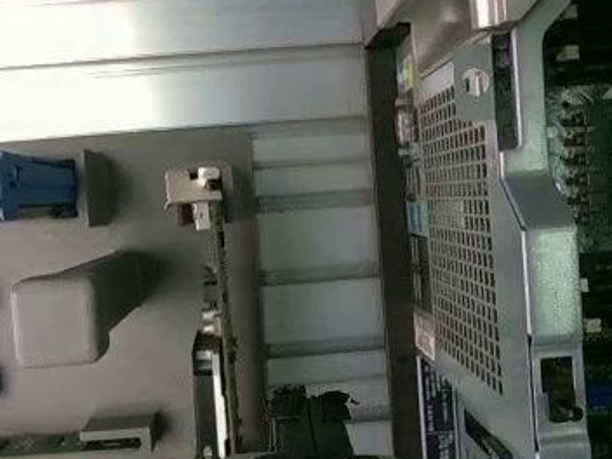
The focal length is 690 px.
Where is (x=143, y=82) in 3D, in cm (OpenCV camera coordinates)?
(-8.7, -7.9, 36.1)

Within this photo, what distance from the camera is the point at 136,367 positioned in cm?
36.4

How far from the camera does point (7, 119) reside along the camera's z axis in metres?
0.358

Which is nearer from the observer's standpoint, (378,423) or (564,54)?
(564,54)

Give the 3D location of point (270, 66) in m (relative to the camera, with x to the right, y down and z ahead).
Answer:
(-0.019, -0.087, 0.364)

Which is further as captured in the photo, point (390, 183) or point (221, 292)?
point (390, 183)

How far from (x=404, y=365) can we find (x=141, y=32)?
0.225 meters

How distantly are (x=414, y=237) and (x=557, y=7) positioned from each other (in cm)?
14.7

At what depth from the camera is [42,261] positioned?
0.356 meters

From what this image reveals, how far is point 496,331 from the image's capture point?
0.775 feet

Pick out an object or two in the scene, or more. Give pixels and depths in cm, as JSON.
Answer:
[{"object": "gpu", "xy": [216, 327], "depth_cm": 28.8}]

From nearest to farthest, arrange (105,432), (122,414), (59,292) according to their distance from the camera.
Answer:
(59,292) → (105,432) → (122,414)

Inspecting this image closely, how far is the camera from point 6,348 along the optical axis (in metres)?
0.357

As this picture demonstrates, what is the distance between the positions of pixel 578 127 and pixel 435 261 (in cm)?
11.6

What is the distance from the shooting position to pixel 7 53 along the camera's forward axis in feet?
1.168

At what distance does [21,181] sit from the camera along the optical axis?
0.793 ft

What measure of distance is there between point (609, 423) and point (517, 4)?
0.253m

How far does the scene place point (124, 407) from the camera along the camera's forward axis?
364 millimetres
